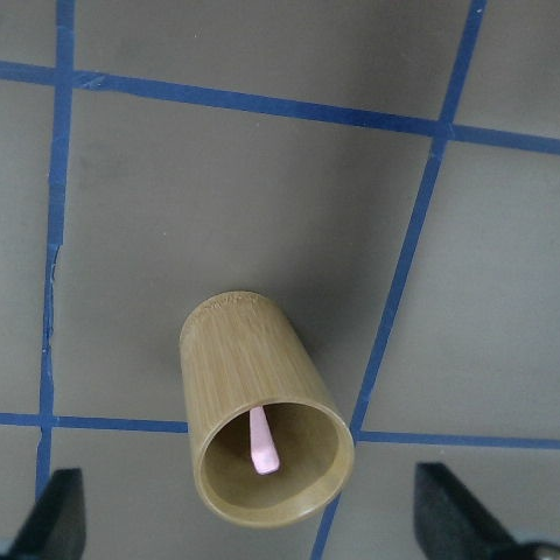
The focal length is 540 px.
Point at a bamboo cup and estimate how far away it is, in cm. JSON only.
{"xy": [245, 361], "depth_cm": 29.0}
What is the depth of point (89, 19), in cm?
30.1
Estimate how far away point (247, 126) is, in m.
0.332
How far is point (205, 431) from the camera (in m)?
0.264
